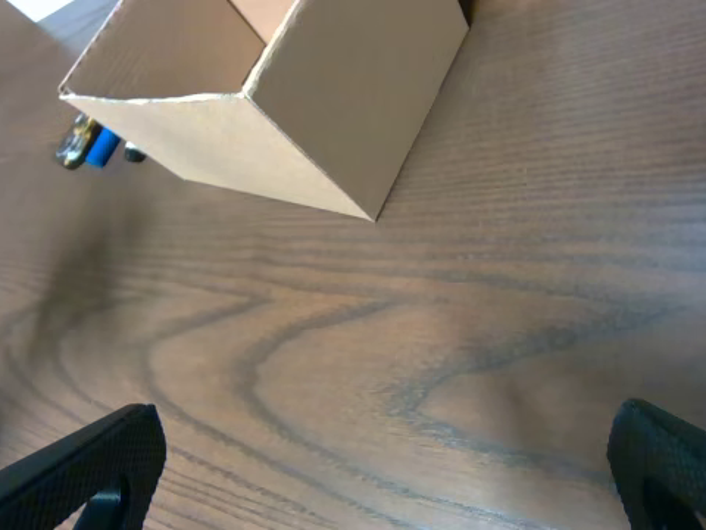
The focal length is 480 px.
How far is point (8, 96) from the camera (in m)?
0.732
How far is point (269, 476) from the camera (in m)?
0.219
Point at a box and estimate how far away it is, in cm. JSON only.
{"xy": [269, 93], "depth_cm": 18.5}
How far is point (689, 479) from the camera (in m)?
0.070
